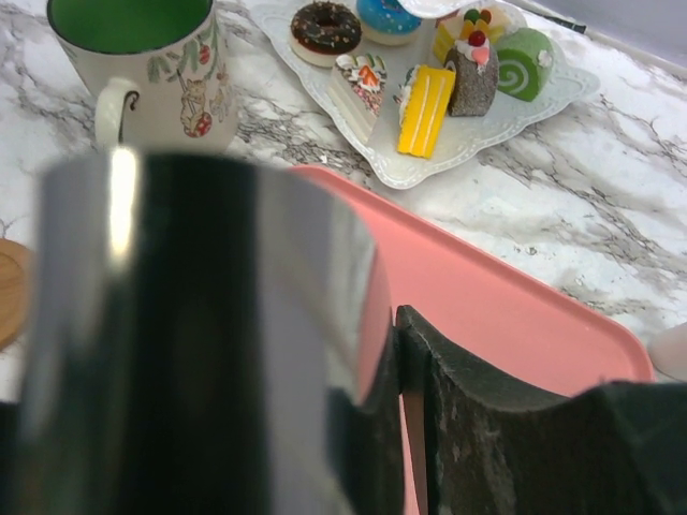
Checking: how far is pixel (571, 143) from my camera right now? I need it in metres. ~0.383 metres
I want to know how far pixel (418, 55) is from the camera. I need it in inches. ~15.5 inches
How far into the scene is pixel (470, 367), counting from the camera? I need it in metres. ~0.091 metres
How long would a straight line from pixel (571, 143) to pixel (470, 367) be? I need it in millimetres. ~367 millimetres
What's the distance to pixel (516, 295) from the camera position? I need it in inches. ~12.2 inches
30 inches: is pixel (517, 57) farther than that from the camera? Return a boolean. false
